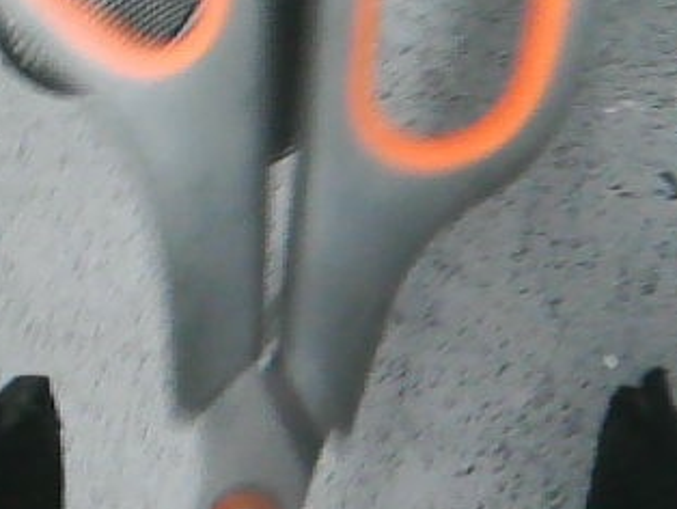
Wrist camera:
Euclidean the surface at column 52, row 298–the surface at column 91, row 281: 18 mm.
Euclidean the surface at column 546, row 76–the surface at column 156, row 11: 234 mm.
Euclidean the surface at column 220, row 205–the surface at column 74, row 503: 284 mm.
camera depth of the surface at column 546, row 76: 128 mm.
